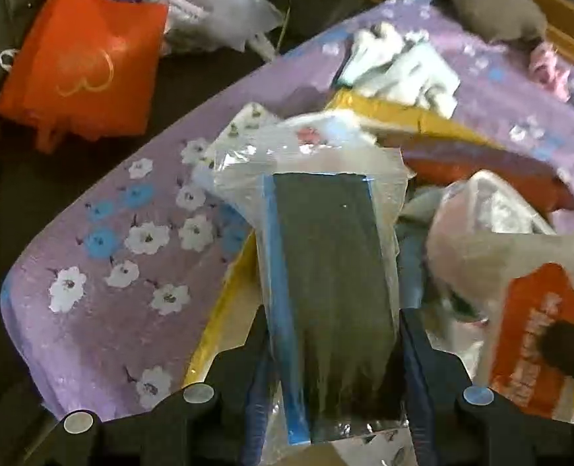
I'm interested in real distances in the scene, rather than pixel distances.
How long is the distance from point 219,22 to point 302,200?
0.935 metres

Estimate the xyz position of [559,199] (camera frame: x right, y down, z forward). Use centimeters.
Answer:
(18.9, -2.3, 23.7)

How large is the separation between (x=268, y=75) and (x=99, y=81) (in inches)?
16.77

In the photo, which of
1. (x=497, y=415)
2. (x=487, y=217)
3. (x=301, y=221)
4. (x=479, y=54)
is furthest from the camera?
(x=479, y=54)

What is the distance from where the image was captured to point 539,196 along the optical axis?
9.31 inches

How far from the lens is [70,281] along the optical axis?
20.2 cm

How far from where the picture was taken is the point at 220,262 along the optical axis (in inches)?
9.04

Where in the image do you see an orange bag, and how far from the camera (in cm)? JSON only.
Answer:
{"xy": [84, 69], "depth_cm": 60.0}

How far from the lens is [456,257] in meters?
0.175

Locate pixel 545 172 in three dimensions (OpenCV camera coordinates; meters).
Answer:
(0.185, -0.044, 0.248)

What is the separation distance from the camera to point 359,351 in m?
0.108

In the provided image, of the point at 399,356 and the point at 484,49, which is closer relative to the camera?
the point at 399,356

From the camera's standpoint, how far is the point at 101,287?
0.204m

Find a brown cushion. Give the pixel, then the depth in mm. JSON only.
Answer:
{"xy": [493, 3], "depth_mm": 543}

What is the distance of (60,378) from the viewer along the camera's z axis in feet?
0.577

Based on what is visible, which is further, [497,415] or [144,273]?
[144,273]

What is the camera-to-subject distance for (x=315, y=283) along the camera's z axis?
0.119m

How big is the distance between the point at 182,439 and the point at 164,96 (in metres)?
0.857

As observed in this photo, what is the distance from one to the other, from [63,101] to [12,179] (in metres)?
0.167
